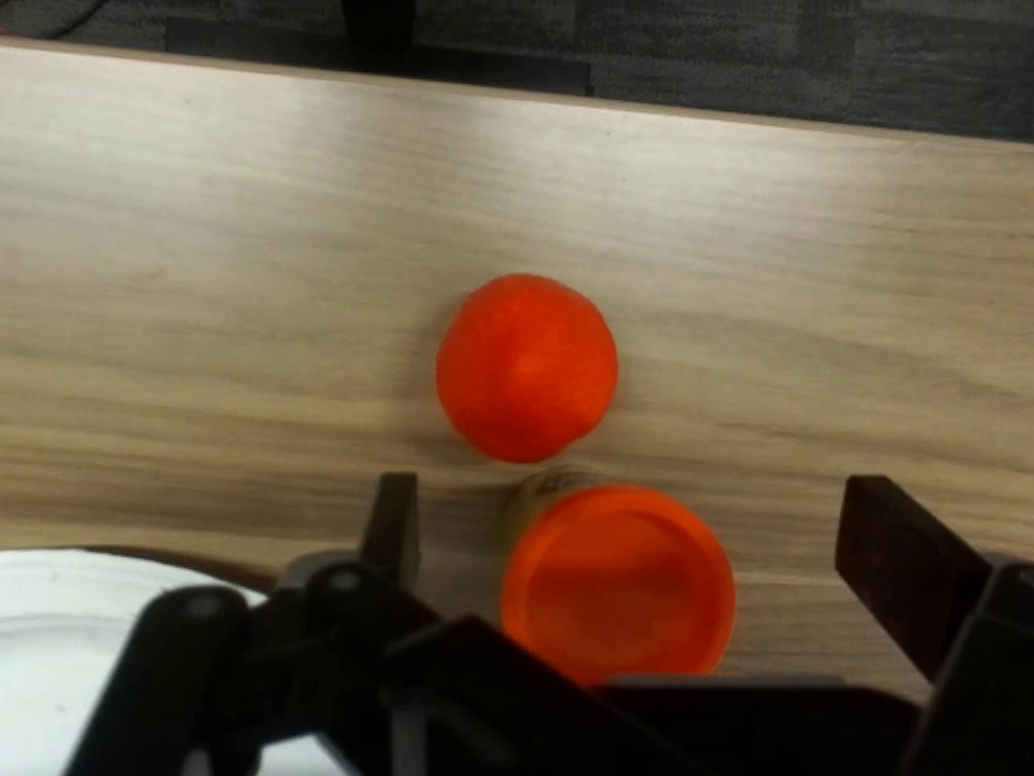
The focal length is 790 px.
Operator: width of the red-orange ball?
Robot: 4.1 centimeters
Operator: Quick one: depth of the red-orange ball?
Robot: 16.6 centimeters
